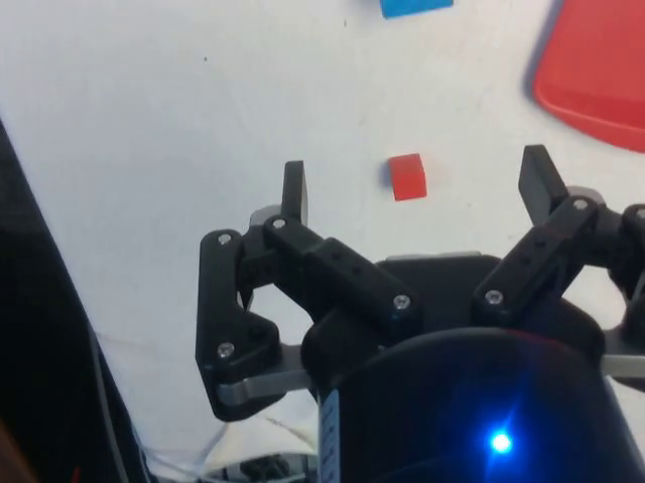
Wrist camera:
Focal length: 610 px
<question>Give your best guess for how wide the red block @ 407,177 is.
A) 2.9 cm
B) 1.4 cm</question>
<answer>A</answer>
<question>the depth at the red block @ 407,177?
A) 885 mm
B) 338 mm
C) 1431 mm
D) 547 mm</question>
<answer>D</answer>
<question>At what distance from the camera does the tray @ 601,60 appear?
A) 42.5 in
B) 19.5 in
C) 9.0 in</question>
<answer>B</answer>
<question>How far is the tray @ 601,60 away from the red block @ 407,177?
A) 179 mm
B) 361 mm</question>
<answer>A</answer>
